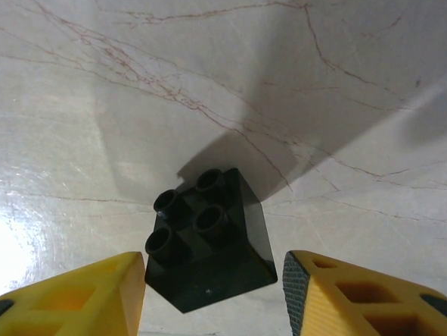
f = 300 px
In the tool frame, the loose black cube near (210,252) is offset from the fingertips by 1 mm to the left, 17 mm up and 11 mm back.
